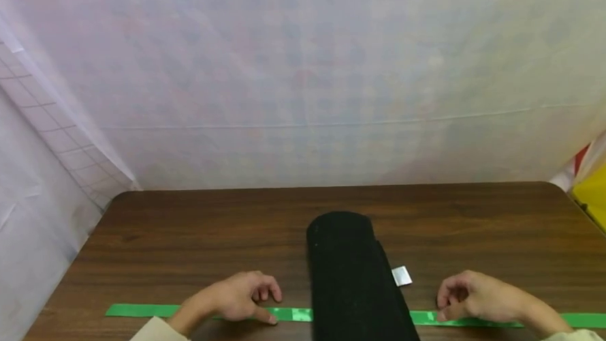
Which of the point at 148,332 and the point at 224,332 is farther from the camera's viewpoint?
the point at 224,332

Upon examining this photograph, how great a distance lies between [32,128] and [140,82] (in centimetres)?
21.0

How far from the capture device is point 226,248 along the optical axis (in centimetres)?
65.6

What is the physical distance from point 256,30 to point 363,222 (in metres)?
0.372

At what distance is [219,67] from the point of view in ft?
1.615

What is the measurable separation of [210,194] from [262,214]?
0.144 metres

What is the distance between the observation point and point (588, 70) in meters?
0.541

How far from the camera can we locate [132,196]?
77.9 cm

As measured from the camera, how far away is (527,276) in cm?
58.7

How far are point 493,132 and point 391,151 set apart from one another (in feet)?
0.607

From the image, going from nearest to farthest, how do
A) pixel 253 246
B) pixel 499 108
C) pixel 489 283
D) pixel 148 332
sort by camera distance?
pixel 148 332 < pixel 489 283 < pixel 499 108 < pixel 253 246

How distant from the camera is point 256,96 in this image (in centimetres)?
53.7

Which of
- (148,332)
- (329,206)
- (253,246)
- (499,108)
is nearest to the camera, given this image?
(148,332)

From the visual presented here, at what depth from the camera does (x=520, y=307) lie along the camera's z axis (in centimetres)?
45.0

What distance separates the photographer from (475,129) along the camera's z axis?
0.623m

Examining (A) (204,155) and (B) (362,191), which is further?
(B) (362,191)

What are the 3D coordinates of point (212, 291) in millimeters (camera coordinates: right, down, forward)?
(-125, 185, 471)

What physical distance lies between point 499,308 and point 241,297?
13.59 inches

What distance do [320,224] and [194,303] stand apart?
239mm

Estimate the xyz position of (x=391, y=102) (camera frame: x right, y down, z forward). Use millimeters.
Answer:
(145, -125, 550)

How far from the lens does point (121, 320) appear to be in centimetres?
55.5

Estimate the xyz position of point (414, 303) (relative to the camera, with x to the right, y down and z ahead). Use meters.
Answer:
(0.176, 0.234, 0.563)

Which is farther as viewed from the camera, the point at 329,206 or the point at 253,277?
the point at 329,206
